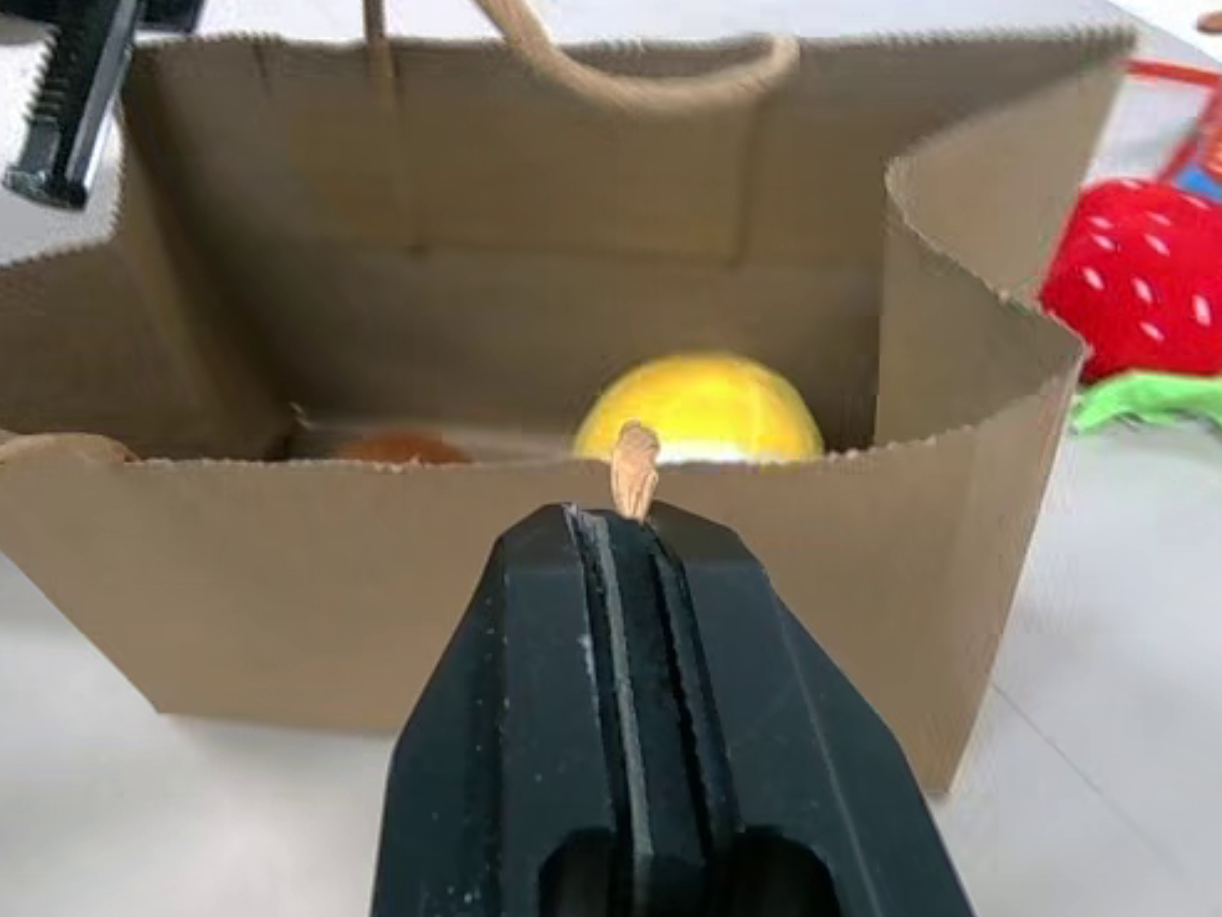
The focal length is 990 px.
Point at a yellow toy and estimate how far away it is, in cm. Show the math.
Pixel: (716, 408)
Edge pixels: (591, 410), (805, 406)
Apparent size = √((805 − 591)² + (410 − 406)²) = 214 px
Actual size ≈ 5.1 cm
Depth = focal length × actual size / apparent size = 990 × 5.1 / 214 = 23.6 cm
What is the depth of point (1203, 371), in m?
0.293
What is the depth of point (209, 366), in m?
0.261
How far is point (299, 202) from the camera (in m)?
0.249
